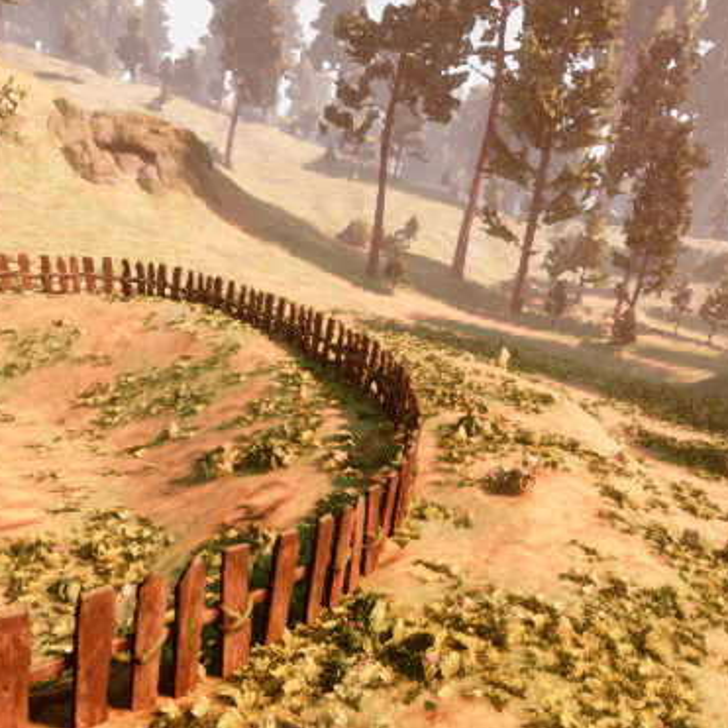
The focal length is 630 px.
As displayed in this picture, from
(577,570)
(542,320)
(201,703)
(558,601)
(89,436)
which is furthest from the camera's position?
(542,320)

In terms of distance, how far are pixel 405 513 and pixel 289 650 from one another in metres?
3.86

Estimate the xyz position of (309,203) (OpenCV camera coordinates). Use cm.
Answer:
(-603, -1934, 8059)

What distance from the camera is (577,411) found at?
1639 centimetres

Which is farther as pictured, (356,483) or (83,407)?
(83,407)

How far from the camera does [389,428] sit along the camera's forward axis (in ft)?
44.8

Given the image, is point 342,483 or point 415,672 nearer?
point 415,672

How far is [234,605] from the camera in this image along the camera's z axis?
6.20m

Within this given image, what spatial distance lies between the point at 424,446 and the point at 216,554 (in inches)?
183

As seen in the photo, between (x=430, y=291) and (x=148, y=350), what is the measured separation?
125 feet

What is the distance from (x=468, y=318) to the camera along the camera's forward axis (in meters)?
47.1

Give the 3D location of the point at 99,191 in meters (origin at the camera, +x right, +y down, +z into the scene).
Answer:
(-18.93, -12.42, 50.99)

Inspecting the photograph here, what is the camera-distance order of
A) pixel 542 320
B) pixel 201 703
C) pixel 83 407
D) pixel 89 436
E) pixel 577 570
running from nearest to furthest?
pixel 201 703 < pixel 577 570 < pixel 89 436 < pixel 83 407 < pixel 542 320

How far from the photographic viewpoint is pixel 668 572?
365 inches

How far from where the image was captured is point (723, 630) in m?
7.96

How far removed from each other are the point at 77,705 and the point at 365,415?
9.68 m

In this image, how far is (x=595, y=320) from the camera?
54282mm

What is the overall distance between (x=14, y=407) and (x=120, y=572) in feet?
32.2

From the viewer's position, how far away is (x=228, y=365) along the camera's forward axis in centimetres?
1807

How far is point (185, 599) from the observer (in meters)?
5.78

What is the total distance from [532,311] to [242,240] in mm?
25151

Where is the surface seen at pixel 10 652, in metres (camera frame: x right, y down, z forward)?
(-2.53, 2.13, 4.87)
